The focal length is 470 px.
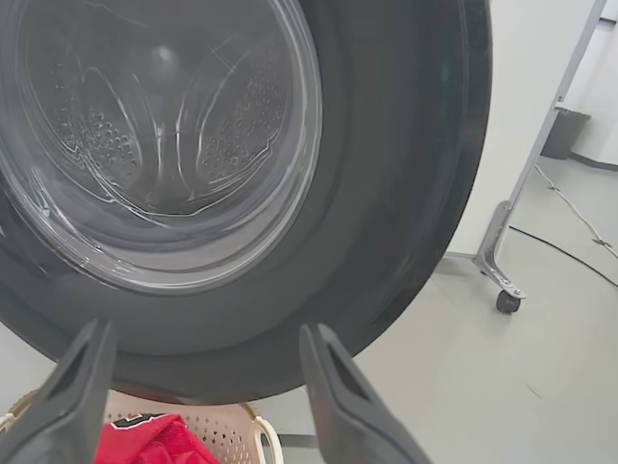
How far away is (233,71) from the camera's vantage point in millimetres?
451

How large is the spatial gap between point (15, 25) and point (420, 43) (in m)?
0.33

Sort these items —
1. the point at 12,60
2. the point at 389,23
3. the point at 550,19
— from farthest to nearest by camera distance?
the point at 550,19, the point at 12,60, the point at 389,23

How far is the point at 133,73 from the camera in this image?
0.44 metres

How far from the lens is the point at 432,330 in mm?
1161

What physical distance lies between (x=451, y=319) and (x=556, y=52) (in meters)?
0.61

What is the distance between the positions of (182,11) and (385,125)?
0.25 metres

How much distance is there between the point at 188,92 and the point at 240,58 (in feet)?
0.20

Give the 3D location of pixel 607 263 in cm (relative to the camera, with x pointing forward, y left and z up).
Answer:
(184.8, -105.0, -11.9)

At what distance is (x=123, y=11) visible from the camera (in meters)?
0.42

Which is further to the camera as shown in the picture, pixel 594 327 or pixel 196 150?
pixel 594 327

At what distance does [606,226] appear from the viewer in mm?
2237

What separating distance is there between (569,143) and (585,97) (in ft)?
0.89

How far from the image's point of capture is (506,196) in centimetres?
119.3

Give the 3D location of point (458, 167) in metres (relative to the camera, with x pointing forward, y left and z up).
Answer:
(0.281, -0.081, 0.034)

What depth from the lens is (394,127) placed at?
28.7cm

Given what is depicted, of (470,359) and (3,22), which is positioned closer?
(3,22)

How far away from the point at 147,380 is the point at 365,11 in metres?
0.29

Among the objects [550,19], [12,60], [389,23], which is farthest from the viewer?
[550,19]

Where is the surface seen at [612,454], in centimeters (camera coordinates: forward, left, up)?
(92.0, -56.5, -41.7)

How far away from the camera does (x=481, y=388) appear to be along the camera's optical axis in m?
1.01

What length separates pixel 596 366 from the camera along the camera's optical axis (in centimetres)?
119.7
